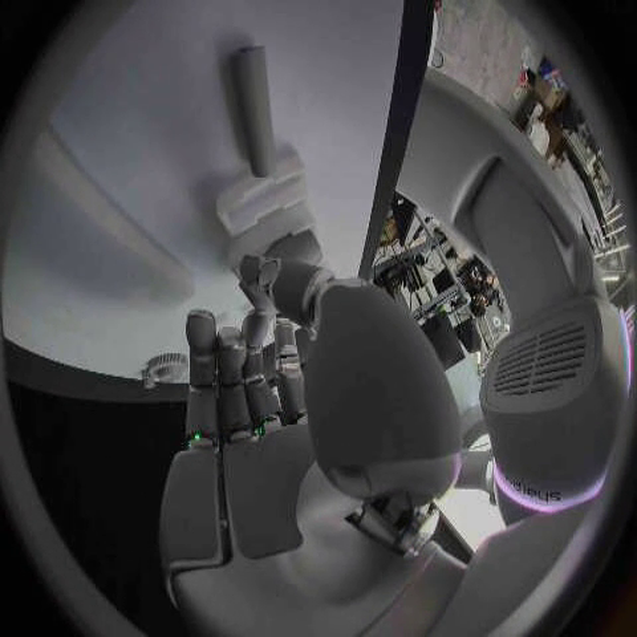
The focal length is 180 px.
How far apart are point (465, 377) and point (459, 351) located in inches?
114.53

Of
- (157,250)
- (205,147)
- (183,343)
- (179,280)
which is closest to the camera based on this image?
(205,147)

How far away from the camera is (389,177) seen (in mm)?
132

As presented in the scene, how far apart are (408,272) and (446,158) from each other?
3.806 ft

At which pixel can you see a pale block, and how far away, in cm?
[262, 199], 10.2 cm

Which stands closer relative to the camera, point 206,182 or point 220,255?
point 206,182

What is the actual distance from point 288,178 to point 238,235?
0.051 meters

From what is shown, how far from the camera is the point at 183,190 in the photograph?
74 millimetres

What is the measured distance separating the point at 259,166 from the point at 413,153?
274 mm

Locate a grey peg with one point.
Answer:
(254,100)

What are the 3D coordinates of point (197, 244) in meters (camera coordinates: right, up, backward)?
(-0.081, 0.041, -0.105)

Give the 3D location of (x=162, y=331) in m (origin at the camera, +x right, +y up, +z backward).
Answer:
(-0.159, -0.011, -0.148)

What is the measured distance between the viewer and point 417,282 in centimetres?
123.2

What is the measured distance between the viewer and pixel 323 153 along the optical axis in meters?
0.095

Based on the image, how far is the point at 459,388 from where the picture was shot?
111.21 inches

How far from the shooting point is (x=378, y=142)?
0.101 m

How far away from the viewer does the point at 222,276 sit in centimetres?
14.1

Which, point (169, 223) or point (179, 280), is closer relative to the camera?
point (169, 223)

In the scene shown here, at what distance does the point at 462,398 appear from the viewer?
108.85 inches
